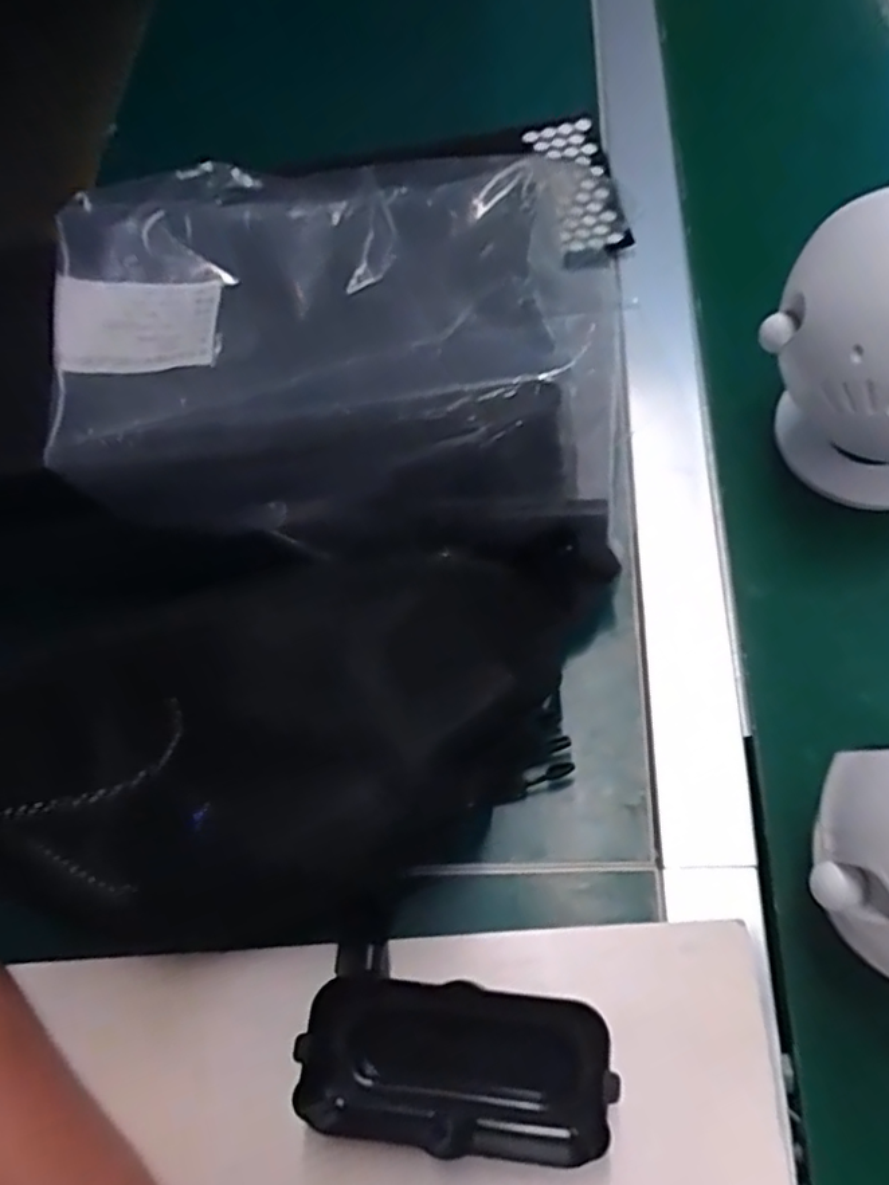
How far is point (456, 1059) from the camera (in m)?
0.27
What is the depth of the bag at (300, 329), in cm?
33.9
